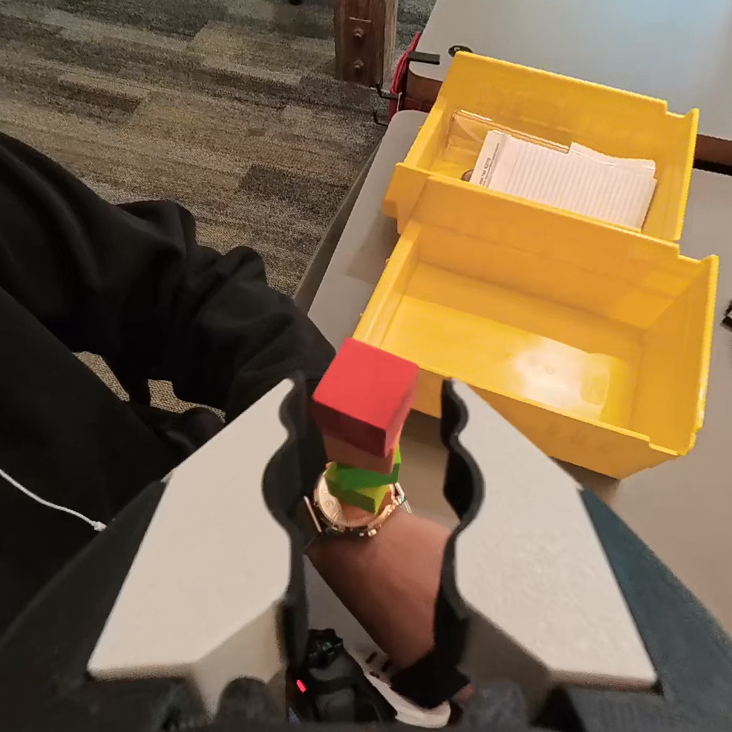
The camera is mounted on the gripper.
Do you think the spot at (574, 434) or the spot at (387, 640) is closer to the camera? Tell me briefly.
Looks like the spot at (387, 640).

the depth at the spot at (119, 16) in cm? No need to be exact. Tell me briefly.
222 cm from the camera.

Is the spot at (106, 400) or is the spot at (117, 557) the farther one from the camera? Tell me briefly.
The spot at (106, 400) lies farther out.

